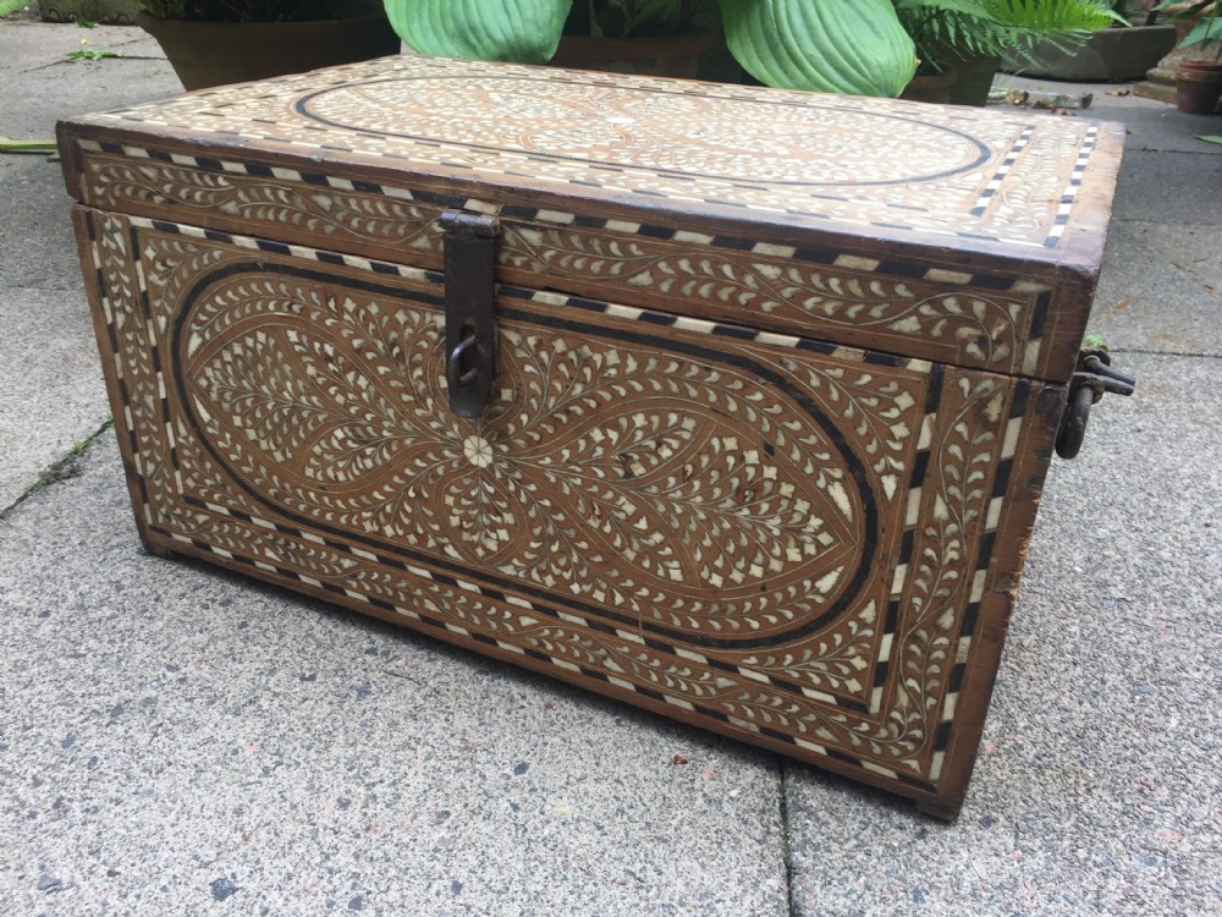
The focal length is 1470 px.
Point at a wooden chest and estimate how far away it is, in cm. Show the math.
Position in the image: (610, 379)
Opposite edges: (82, 262), (1042, 467)
Size in pixels = sqrt((1042 - 82)^2 + (467 - 262)^2) = 982 px
Real size: about 46.1 cm
Depth = focal length * real size / size in pixels = 1470 * 46.1 / 982 = 69.0 cm
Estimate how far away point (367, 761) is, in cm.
70.0
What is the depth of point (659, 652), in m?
0.707
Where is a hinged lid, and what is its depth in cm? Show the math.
Position in the image: (654, 196)
Opposite edges: (60, 130), (1101, 247)
Size in pixels = sqrt((1101 - 60)^2 + (247 - 130)^2) = 1048 px
Real size: about 49.0 cm
Depth = focal length * real size / size in pixels = 1470 * 49.0 / 1048 = 68.7 cm
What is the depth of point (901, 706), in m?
0.660
